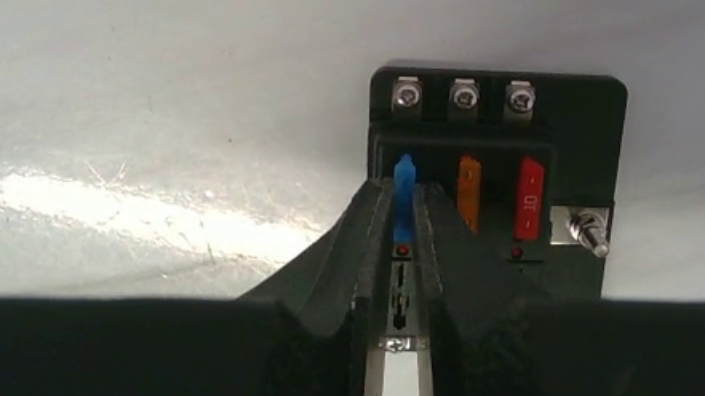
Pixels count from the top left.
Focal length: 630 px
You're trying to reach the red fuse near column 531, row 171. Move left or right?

right

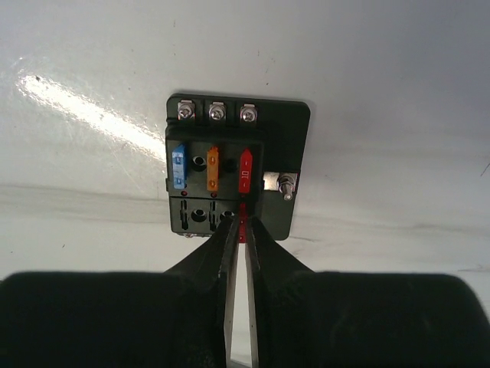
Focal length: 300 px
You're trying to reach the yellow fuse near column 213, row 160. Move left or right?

left

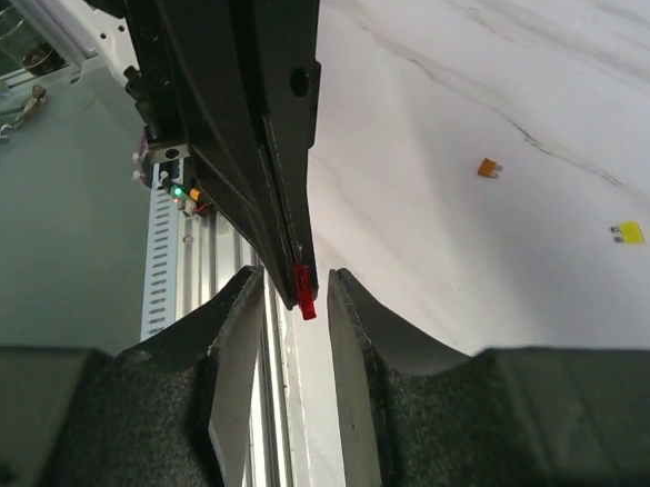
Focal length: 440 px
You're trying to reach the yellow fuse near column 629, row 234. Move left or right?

right

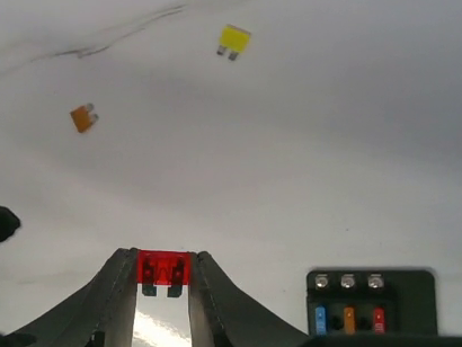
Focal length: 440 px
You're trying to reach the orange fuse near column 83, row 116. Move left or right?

left

